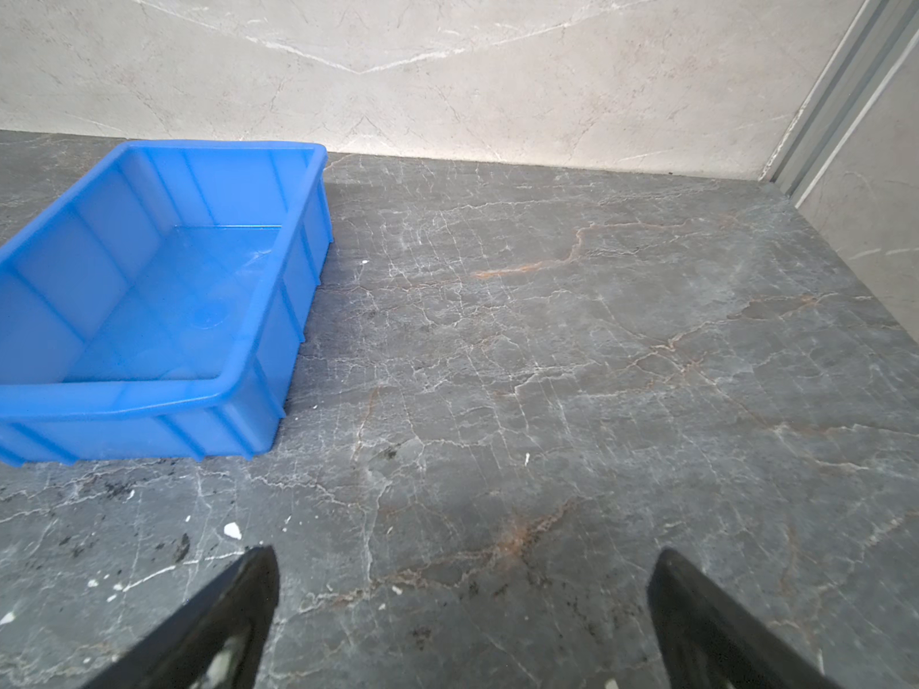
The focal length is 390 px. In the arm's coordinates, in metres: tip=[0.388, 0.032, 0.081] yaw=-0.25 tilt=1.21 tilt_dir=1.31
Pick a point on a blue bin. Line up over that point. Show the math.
Blue bin: pixel (119, 336)
Where the gripper would land: (456, 621)
Offset right in the picture ≈ -0.197 m
Offset up in the picture ≈ 0.130 m
Picture right, in the arm's axes = (cos(yaw), sin(yaw)) = (cos(-0.25), sin(-0.25)) = (0.969, -0.247)
Picture up, in the arm's axes = (-sin(yaw), cos(yaw)) = (0.247, 0.969)
Move = offset right × picture right + offset up × picture up = -0.197 × (0.969, -0.247) + 0.130 × (0.247, 0.969) = (-0.159, 0.175) m
New position = tip + move = (0.388, 0.032) + (-0.159, 0.175) = (0.229, 0.207) m
Length of the move = √((-0.159)² + 0.175²) = 0.236 m
Already lined up (within 0.02 m)? 0.236 ≥ 0.02, so no
